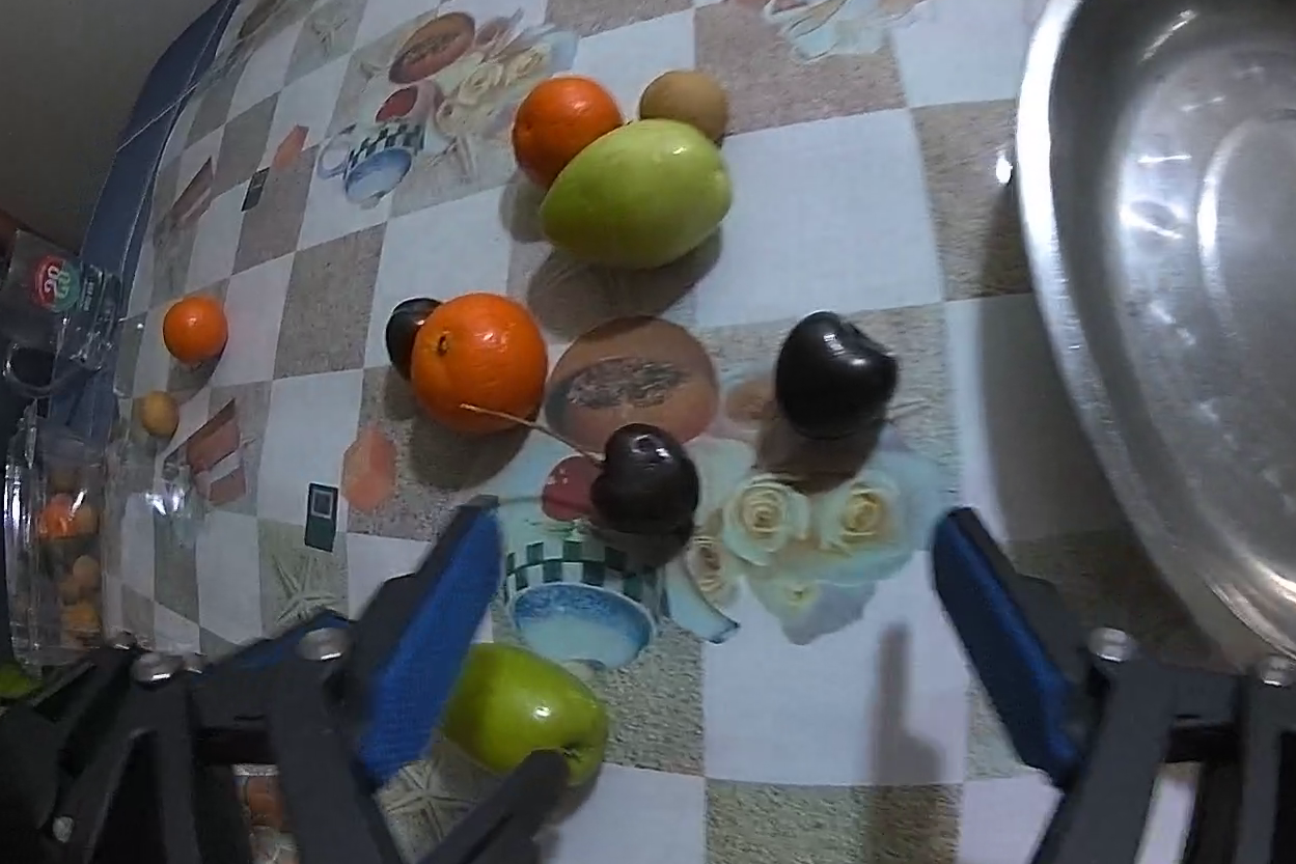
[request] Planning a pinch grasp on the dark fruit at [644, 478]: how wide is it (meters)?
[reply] 0.026m
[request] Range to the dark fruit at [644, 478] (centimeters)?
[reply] 14.9cm
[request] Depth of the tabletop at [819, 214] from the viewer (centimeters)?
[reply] 17.5cm
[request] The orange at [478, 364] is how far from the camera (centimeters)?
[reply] 16.0cm
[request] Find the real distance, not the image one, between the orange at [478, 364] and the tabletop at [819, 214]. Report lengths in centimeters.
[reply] 10.2cm
